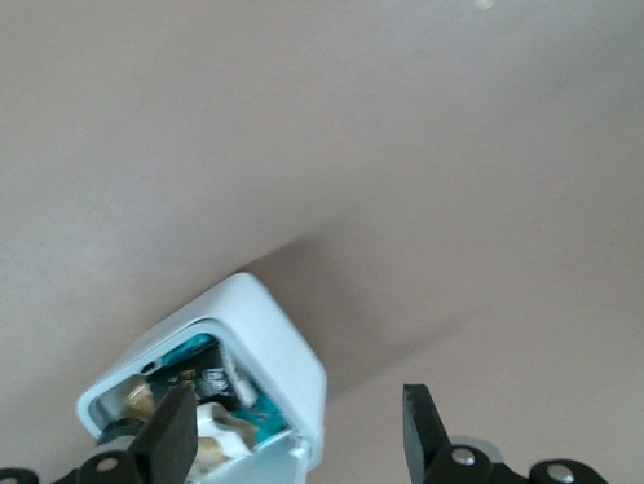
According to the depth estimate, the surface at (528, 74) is 40.8 cm from the camera.
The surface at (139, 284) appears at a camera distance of 49.0 cm.
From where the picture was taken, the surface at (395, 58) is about 41.4 cm away.
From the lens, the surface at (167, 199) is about 46.4 cm away.
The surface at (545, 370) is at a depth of 48.4 cm.
